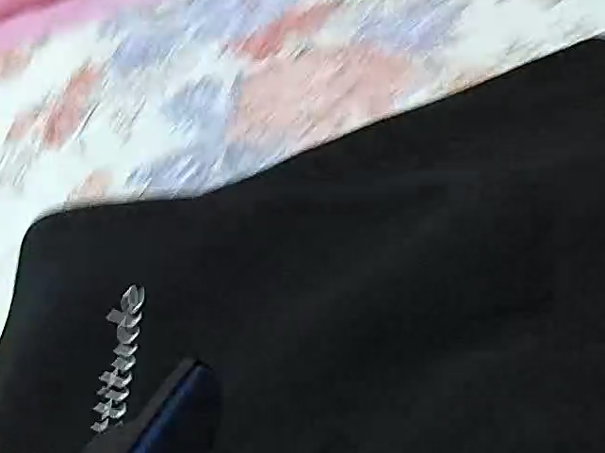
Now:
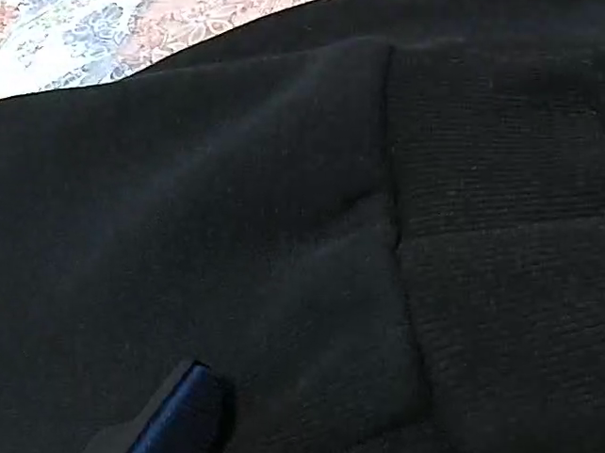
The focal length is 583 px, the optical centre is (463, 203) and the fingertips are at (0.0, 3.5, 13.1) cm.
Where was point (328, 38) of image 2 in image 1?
[449, 148]
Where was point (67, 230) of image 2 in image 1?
[231, 335]
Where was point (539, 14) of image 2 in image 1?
out of view
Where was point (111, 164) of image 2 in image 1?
[269, 276]
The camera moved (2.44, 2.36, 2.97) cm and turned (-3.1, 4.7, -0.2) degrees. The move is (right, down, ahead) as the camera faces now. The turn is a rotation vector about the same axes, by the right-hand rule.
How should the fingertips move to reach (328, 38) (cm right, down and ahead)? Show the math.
In image 1: (449, 148)
Lens distortion: too large to triangulate
Estimated depth ~ 20.2 cm
Right of the camera ~ -4.9 cm
Down from the camera ~ -6.0 cm
Offset = (right, down, depth) - fingertips = (-4.9, -6.0, 20.2) - (0.0, 3.5, 13.1) = (-4.9, -9.5, 7.1) cm
Between the fingers? no
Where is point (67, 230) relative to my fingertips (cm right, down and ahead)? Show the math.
In image 1: (231, 335)
Lens distortion: too large to triangulate
Estimated depth ~ 13.6 cm
Right of the camera ~ -11.1 cm
Down from the camera ~ 0.8 cm
Offset = (right, down, depth) - fingertips = (-11.1, 0.8, 13.6) - (0.0, 3.5, 13.1) = (-11.1, -2.7, 0.5) cm
Between the fingers? no
